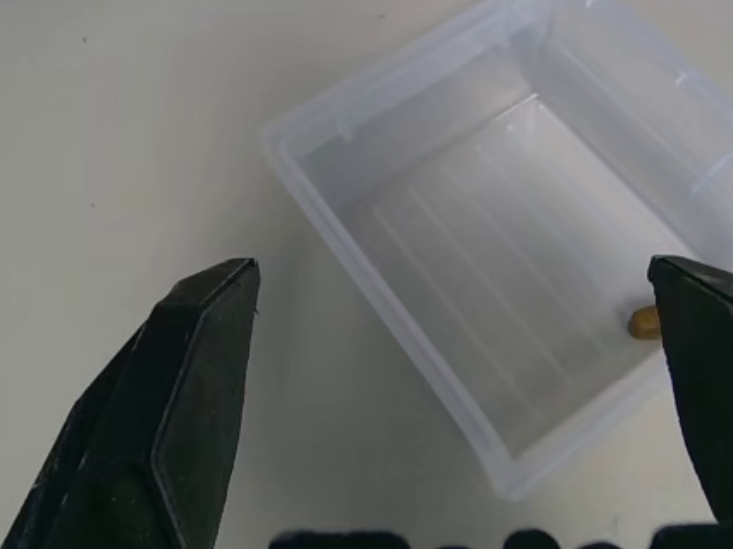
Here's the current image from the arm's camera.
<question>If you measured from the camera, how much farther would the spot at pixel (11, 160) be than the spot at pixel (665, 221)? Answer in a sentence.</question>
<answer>Measured from the camera, the spot at pixel (11, 160) sits behind the spot at pixel (665, 221) by 40 mm.</answer>
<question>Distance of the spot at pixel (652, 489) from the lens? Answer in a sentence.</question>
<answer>The photo places the spot at pixel (652, 489) at a depth of 180 mm.</answer>
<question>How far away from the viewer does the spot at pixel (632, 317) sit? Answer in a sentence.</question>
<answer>The spot at pixel (632, 317) appears at a camera distance of 198 mm.</answer>
